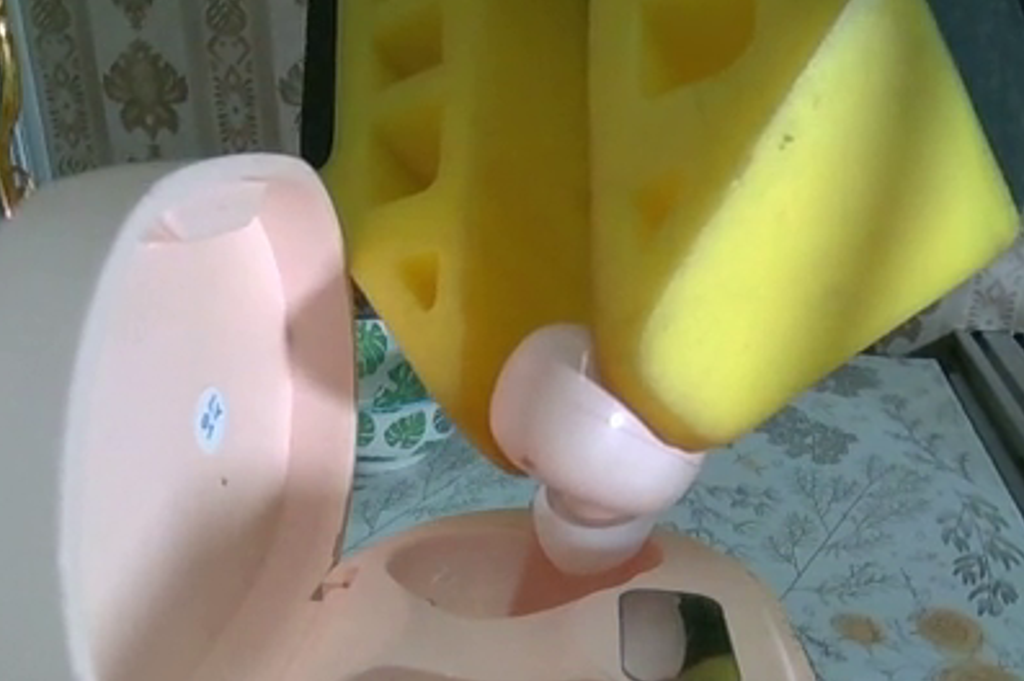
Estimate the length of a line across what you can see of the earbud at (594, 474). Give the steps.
Real span ≈ 1.9 cm
Edges: (501, 374), (649, 532)
Span in the image = √((649 − 501)² + (532 − 374)²) = 216 px
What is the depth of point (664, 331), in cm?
7.4
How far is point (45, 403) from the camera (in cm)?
5.5
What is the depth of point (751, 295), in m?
0.076
